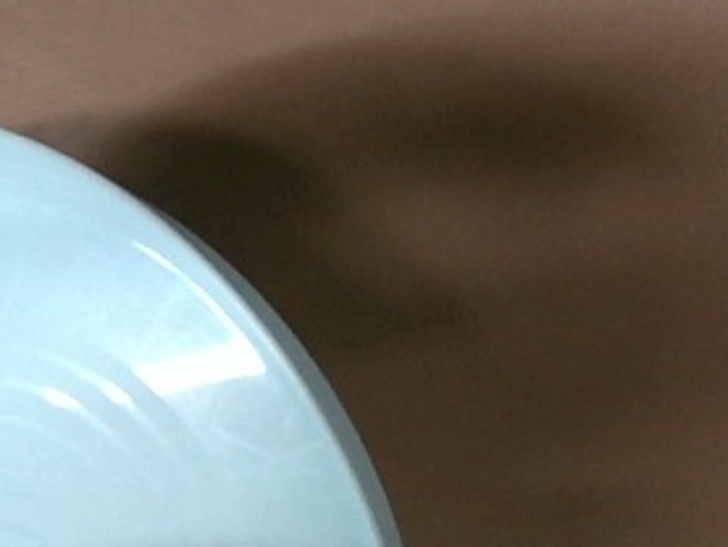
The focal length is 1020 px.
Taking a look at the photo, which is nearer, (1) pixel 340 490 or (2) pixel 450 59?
(1) pixel 340 490

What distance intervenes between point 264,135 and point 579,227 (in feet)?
0.234

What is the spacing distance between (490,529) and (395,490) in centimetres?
2.4

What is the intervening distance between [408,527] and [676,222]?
9.5 cm

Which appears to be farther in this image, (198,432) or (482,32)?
(482,32)

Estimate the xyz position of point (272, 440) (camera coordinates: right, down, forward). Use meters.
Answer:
(-0.015, 0.028, 0.169)

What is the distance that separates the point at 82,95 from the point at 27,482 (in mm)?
90

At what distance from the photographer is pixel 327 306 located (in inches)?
9.14

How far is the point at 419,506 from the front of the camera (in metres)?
0.237

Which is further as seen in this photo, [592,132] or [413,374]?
[413,374]

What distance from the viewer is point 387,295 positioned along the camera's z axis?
227 millimetres

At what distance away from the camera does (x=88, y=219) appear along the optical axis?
0.170 m

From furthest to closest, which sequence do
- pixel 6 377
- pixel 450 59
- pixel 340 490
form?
pixel 450 59 → pixel 6 377 → pixel 340 490

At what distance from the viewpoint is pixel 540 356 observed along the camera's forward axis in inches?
8.63

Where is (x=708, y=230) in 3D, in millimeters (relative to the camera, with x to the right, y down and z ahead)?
(70, -9, 202)

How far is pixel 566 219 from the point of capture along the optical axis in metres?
0.210

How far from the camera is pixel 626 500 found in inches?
8.68

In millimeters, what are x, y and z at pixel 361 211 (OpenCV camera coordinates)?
(0, -13, 224)

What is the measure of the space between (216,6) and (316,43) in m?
0.023

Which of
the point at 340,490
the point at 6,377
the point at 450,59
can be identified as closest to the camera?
the point at 340,490

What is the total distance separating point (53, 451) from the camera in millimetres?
187

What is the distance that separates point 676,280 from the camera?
0.206 m
